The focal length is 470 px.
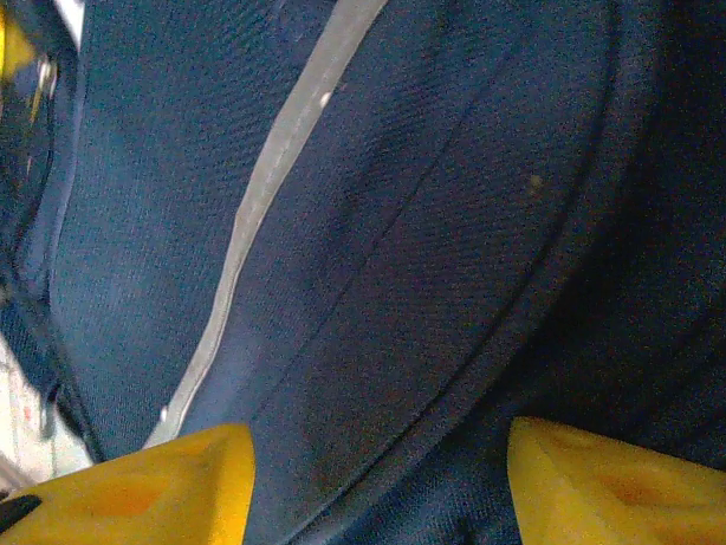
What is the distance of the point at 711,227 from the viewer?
0.240 feet

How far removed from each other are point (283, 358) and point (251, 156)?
0.178 ft

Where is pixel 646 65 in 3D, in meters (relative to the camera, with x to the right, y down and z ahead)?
(0.045, -0.033, 0.073)

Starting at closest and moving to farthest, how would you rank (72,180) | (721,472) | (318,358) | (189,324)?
(721,472) → (318,358) → (189,324) → (72,180)

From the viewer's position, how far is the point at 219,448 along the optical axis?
79 mm

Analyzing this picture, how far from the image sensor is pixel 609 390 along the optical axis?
0.083 meters

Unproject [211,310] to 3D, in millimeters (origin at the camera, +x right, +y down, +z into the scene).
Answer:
(-46, 12, 143)

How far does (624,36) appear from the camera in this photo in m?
0.073

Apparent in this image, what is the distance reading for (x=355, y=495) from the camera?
11.1 cm

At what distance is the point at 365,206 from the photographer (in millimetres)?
106

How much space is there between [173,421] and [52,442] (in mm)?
296

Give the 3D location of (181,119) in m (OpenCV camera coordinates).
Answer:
(-0.053, -0.045, 0.138)

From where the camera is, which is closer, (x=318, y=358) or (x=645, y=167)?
(x=645, y=167)

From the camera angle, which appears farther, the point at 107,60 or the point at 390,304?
the point at 107,60

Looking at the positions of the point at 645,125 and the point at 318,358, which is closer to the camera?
the point at 645,125

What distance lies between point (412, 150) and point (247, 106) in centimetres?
4.9

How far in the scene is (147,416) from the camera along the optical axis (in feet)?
0.570

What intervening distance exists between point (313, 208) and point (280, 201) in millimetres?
11

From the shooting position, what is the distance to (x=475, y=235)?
0.302 feet

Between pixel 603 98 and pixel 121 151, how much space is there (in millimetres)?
147

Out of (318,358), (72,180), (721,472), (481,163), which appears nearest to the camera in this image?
(721,472)

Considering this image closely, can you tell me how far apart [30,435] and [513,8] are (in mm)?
496

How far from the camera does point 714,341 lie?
7.4 centimetres
